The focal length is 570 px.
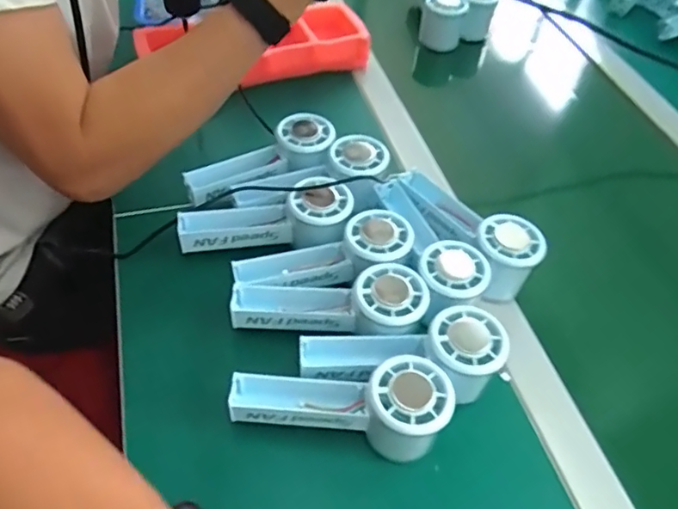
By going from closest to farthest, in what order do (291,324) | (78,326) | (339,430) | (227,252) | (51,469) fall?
(51,469) → (339,430) → (291,324) → (227,252) → (78,326)

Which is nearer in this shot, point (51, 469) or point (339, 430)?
point (51, 469)

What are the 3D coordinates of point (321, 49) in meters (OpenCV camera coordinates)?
(-0.022, -0.252, 0.697)

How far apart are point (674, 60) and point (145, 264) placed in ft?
2.725

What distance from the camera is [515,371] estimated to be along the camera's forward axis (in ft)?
1.527

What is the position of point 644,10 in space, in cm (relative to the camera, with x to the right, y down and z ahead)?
(49.2, -39.4, 91.8)

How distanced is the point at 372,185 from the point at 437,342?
0.182m

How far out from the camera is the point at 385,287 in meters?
0.435

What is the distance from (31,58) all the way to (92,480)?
0.916ft

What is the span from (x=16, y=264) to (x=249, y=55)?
344 millimetres

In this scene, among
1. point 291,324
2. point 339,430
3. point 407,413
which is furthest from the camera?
point 291,324

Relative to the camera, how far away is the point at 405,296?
0.434 meters

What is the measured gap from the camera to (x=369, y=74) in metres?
0.737

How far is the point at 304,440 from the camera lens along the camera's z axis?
412 millimetres

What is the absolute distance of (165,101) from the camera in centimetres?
46.7

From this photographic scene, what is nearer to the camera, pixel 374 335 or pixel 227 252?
pixel 374 335

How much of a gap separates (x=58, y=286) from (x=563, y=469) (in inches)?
22.70

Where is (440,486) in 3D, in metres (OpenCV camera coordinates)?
(0.072, 0.165, 0.404)

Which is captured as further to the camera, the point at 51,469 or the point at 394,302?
the point at 394,302

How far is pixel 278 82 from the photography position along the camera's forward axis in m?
0.703

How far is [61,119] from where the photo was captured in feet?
1.386

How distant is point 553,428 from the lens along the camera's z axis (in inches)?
17.50

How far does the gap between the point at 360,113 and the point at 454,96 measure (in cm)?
22.9
